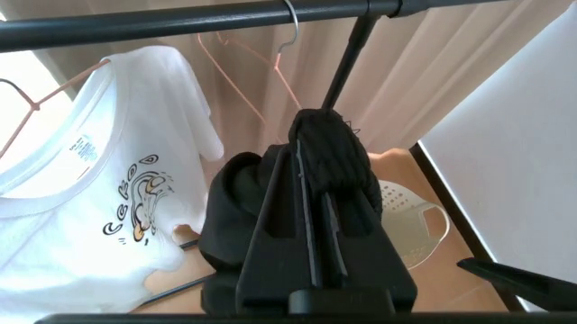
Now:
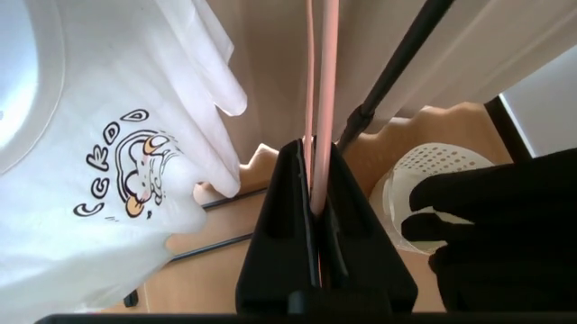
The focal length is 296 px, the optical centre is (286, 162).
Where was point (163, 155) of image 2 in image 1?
[156, 194]
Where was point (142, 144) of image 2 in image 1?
[146, 183]
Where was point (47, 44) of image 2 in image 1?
[118, 113]
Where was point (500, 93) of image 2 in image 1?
[419, 140]
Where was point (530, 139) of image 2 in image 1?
[446, 175]
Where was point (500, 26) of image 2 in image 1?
[402, 92]
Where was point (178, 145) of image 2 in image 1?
[172, 184]
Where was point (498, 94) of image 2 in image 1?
[418, 141]
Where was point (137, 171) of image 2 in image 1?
[142, 204]
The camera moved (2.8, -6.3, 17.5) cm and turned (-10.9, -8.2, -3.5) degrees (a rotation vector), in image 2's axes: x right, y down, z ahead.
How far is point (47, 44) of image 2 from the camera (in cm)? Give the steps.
Match in image 1: (118, 113)
Lens distortion: small
With the camera's turn undone = (118, 113) rotated by (10.9, 8.2, 3.5) degrees = (168, 49)
Parallax in x = 168 - 47 = 121 px
Pixels from centre = 168 - 286 = -118 px
Depth = (focal length · move right - pixels from centre · move ahead) / parallax = (296 · 2.8 - (-118) · 17.5) / 121 = (828.8 - (-2065)) / 121 = 2893.8 / 121 = 23.9 cm
